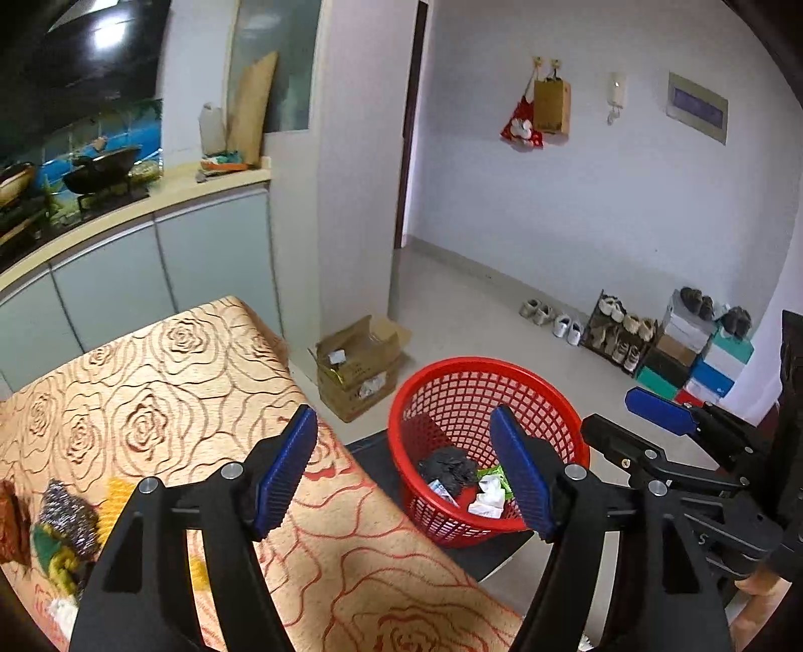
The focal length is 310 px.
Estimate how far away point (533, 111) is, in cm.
129.4
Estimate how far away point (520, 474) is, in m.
0.082
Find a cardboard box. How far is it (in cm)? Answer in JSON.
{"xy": [372, 345], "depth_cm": 105.9}
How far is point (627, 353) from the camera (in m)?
1.368
